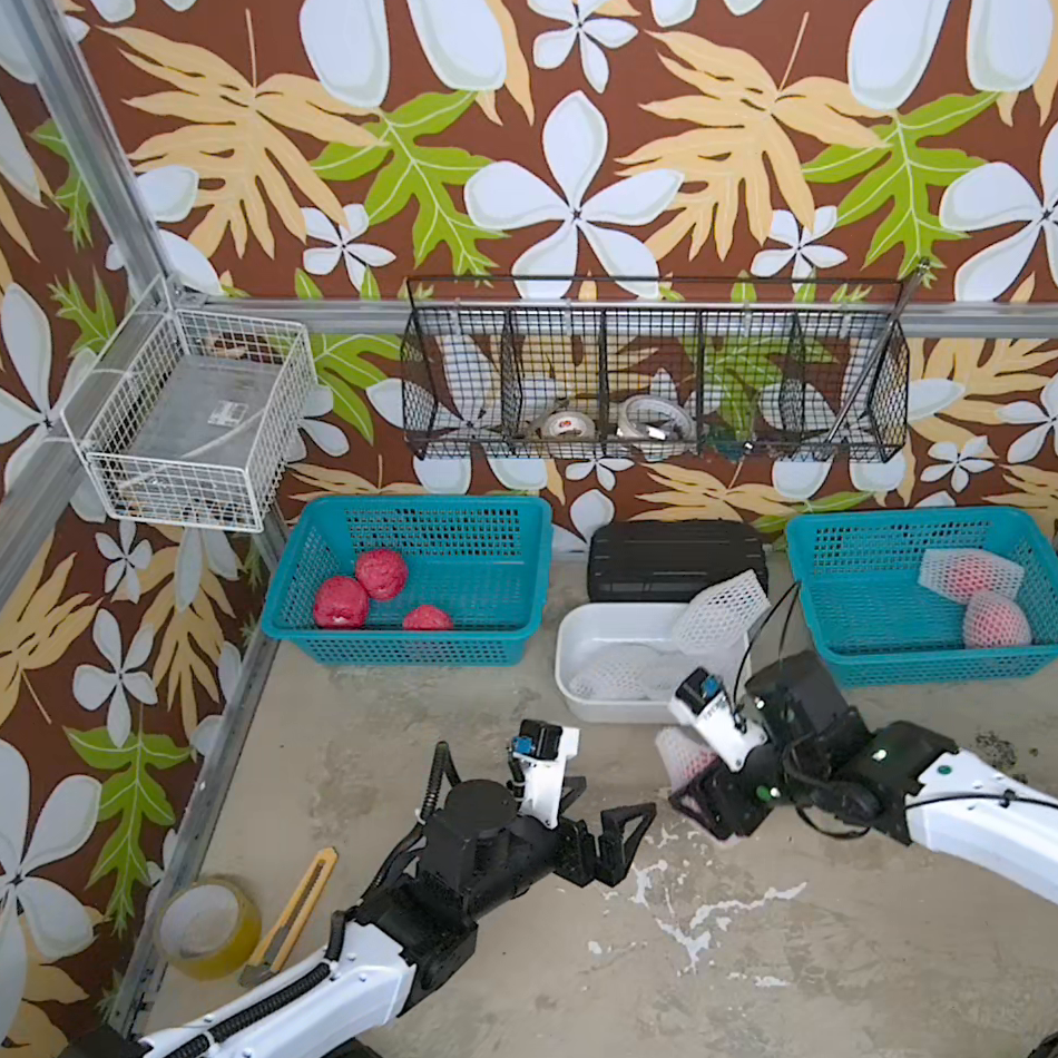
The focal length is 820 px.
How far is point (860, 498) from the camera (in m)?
1.19
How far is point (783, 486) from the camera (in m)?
1.17
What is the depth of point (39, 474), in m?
0.73
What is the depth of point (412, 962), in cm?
59.1
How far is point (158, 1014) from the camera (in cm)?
83.8
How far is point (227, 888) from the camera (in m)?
0.86
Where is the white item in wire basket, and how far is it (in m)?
(646, 415), 1.012 m
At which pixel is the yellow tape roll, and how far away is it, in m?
(211, 927), 0.879 m
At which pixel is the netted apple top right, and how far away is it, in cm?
(966, 575), 113.3 cm
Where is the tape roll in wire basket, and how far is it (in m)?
(566, 422), 0.979 m
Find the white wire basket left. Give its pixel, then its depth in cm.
(180, 415), 87.1 cm
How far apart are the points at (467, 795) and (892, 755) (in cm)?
33.0
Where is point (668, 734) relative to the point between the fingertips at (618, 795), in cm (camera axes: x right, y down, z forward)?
5.1, -5.9, 2.1
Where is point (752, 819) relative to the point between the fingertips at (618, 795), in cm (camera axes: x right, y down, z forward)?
12.2, 0.7, -7.6
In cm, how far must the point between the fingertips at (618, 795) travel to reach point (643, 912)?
16.8
